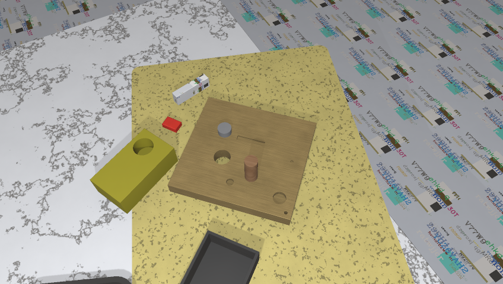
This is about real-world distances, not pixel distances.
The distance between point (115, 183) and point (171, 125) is 0.158 m.
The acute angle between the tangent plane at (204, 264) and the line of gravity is 90°.
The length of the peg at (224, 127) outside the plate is 0.012 m.
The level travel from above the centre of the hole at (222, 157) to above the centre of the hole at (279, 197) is 0.124 m.
